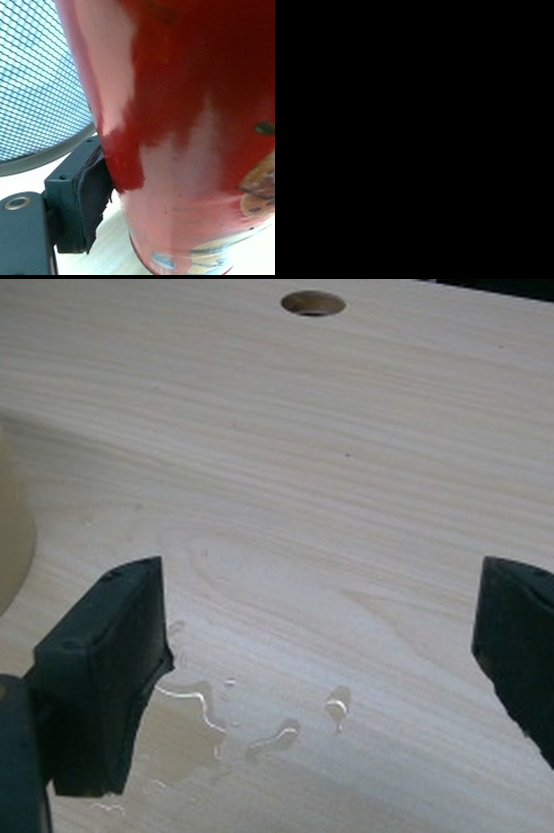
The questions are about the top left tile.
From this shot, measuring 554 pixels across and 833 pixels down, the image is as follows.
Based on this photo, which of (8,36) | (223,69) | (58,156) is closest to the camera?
(223,69)

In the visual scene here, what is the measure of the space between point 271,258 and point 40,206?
15.7 centimetres

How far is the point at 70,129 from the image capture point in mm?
212

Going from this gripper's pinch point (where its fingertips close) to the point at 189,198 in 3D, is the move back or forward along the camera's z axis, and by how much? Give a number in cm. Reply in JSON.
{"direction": "back", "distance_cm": 5.3}

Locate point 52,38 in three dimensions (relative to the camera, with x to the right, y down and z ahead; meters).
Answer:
(-0.050, -0.059, 0.157)

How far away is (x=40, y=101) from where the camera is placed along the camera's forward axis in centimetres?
18.1

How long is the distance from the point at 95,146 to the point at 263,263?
0.140 meters

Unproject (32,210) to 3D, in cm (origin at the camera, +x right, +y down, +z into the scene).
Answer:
(-2.6, 1.8, 6.6)

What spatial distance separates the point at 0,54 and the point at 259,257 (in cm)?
20.1

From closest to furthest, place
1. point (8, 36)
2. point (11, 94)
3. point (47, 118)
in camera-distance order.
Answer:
point (8, 36) → point (11, 94) → point (47, 118)

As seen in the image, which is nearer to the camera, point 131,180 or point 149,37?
point 149,37

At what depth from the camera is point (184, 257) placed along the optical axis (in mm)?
85

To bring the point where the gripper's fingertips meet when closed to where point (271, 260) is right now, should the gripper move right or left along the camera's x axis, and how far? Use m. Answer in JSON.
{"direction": "right", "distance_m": 0.061}

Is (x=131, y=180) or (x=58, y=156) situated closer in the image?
(x=131, y=180)

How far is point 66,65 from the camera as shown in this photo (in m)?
0.175

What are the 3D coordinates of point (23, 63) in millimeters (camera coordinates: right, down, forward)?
(-66, -44, 159)

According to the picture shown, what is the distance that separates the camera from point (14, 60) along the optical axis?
0.156m

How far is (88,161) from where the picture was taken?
0.273ft

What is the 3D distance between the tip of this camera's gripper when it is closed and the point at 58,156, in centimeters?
13.9

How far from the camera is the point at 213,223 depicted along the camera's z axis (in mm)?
65

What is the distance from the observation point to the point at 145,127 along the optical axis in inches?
1.83

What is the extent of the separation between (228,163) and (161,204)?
25mm

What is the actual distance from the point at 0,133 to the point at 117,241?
107mm

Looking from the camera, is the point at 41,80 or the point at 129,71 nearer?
the point at 129,71

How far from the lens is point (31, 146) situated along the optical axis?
20.2 cm

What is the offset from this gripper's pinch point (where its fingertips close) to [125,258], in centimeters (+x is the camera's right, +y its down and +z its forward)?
(-3.5, 7.0, 5.2)
